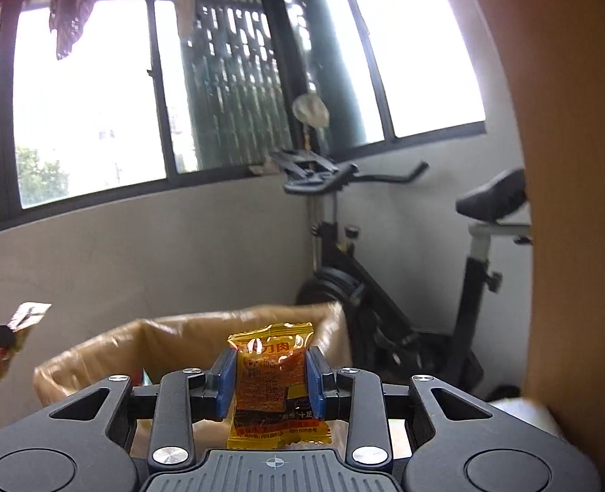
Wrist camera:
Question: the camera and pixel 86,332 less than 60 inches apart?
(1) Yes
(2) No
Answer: (1) Yes

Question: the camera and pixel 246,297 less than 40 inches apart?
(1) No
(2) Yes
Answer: (1) No

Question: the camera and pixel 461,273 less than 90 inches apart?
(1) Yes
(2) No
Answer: (1) Yes

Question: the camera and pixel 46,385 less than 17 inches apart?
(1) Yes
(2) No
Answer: (1) Yes

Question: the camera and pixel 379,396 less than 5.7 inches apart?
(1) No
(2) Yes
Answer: (2) Yes

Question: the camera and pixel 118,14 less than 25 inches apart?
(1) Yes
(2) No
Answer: (2) No

